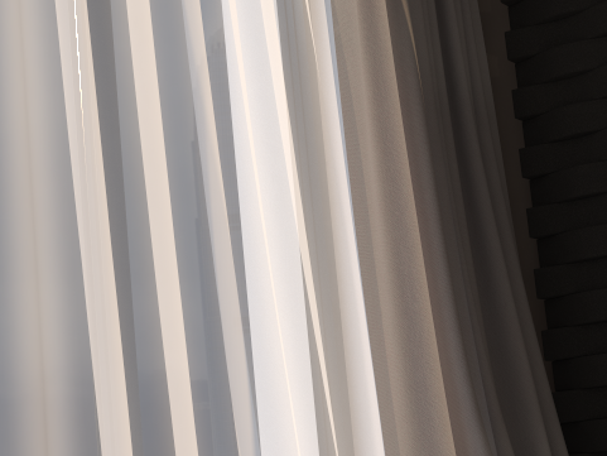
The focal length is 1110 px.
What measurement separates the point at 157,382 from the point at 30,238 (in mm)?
357

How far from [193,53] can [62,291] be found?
608 millimetres

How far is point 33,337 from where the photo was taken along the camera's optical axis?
1777mm

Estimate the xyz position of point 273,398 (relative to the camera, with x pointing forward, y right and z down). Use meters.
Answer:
(2.34, -0.06, 0.35)

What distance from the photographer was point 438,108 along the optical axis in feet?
10.7

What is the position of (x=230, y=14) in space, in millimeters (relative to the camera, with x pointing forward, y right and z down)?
(2429, -149, -452)

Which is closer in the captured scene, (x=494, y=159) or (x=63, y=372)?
(x=63, y=372)

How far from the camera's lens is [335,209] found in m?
2.71

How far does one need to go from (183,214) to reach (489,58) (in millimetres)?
1860

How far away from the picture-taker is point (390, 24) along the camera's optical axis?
3077mm

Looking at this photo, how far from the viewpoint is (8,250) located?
178 centimetres

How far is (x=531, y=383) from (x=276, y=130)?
117 cm

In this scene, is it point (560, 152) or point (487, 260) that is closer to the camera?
point (487, 260)

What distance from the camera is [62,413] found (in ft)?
6.05

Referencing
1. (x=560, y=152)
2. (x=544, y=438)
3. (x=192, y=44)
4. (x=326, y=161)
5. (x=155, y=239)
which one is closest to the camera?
(x=155, y=239)

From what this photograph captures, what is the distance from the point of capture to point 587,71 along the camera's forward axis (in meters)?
3.46

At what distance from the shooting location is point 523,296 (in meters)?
3.43

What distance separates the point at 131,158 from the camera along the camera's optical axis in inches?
80.9

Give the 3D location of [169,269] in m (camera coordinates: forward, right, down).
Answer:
(2.04, -0.23, 0.07)

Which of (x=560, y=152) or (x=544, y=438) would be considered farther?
(x=560, y=152)

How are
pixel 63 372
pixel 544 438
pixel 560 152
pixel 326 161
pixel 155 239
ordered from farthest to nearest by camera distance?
pixel 560 152
pixel 544 438
pixel 326 161
pixel 155 239
pixel 63 372

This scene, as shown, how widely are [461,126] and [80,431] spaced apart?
186 centimetres

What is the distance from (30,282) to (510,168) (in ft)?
7.24
